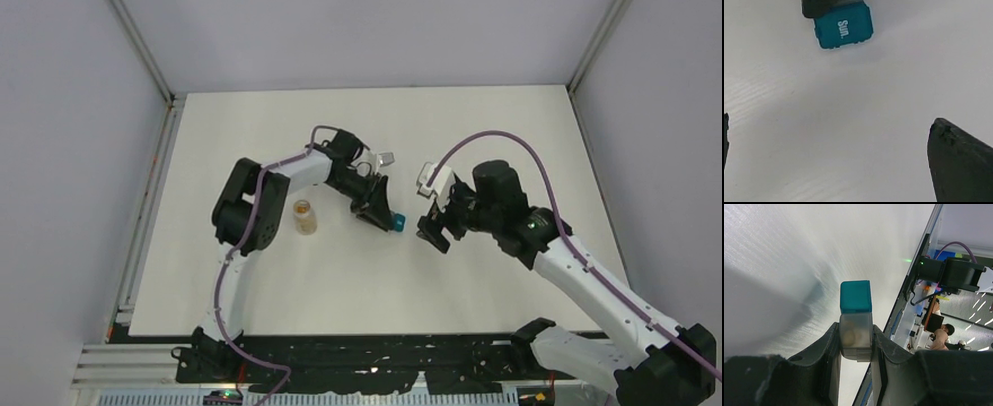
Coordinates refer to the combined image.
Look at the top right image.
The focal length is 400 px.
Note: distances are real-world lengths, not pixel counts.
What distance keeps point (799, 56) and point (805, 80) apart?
0.020 metres

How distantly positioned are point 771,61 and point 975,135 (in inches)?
7.01

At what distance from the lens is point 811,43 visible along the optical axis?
312 millimetres

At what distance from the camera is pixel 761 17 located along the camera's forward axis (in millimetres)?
304

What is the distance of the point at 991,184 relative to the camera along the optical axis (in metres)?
0.091

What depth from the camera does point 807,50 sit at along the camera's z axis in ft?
1.020

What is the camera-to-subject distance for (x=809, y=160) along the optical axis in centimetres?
30.9

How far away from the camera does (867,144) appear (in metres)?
0.319

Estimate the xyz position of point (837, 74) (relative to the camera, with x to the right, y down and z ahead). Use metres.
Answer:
(-0.017, -0.021, 0.316)

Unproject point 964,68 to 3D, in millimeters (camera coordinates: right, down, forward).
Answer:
(88, -28, 338)

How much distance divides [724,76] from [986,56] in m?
0.216

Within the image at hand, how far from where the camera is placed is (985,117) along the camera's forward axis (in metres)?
0.341

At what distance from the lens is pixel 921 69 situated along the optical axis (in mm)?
330

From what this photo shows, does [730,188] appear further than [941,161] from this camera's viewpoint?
Yes

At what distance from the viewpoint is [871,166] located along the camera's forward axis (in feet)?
1.049

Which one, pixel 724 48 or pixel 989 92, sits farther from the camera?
pixel 989 92

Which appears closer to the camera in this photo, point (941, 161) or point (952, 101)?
point (941, 161)

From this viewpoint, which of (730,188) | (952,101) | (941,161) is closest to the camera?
(941,161)

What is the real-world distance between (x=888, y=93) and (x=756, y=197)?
0.427ft

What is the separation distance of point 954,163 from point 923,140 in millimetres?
212

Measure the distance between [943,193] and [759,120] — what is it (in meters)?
0.200

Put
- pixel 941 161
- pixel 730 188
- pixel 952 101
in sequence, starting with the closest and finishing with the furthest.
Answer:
pixel 941 161
pixel 730 188
pixel 952 101

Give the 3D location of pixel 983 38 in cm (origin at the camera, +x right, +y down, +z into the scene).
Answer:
(10.6, -5.4, 34.2)
